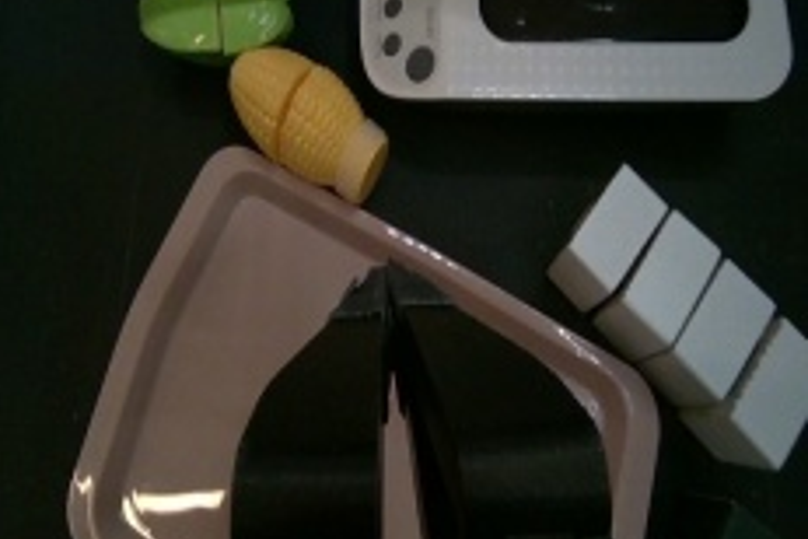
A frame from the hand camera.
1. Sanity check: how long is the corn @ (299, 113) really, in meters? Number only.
0.077
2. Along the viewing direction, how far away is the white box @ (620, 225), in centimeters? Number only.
21.0
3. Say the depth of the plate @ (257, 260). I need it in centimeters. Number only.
25.8
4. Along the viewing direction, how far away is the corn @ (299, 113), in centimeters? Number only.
24.2
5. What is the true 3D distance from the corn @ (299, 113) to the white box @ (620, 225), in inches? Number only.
5.4
